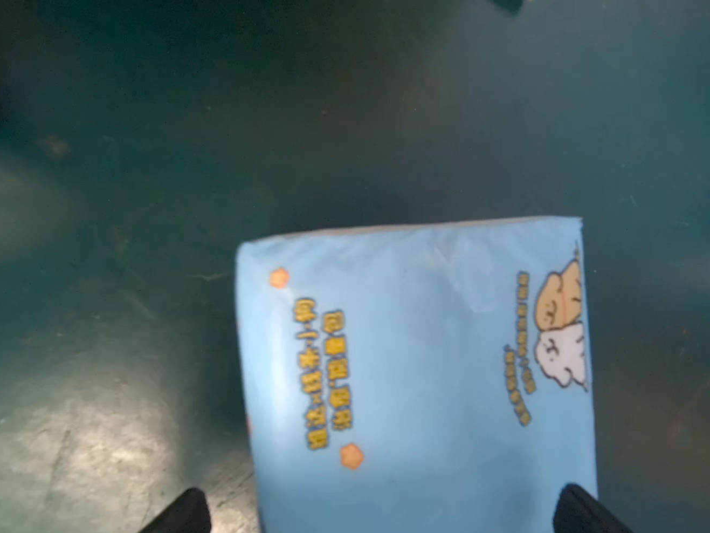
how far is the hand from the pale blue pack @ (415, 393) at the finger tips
The fingertips are 0.035 meters from the pale blue pack @ (415, 393).
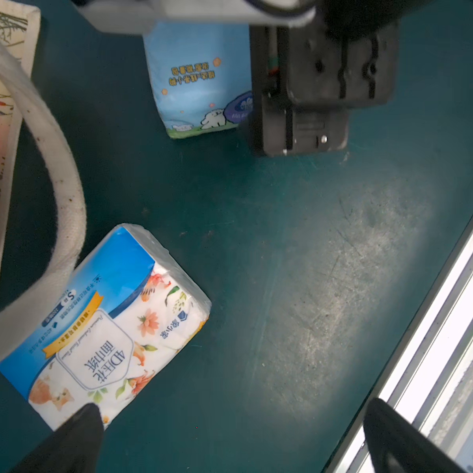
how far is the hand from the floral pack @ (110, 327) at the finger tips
The fingertips are 0.105 meters from the floral pack @ (110, 327).
